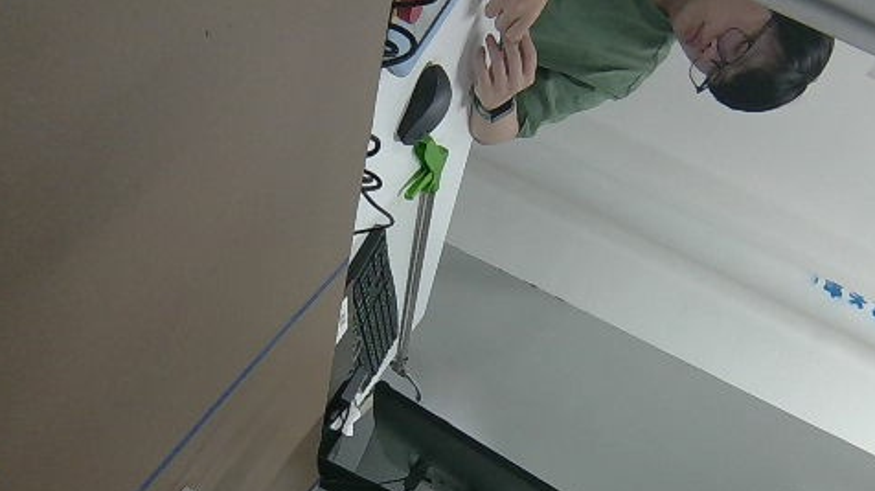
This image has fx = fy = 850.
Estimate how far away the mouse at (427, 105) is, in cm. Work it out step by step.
Actual size ≈ 10.2 cm
Edge pixels: (410, 144), (443, 70)
Size in pixels = √((443 − 410)² + (144 − 70)²) = 81 px
Depth = focal length × actual size ÷ size in pixels = 850 × 10.2 ÷ 81 = 107.0 cm
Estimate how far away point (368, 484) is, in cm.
124.5
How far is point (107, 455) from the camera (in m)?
0.53
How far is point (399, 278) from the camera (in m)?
1.49
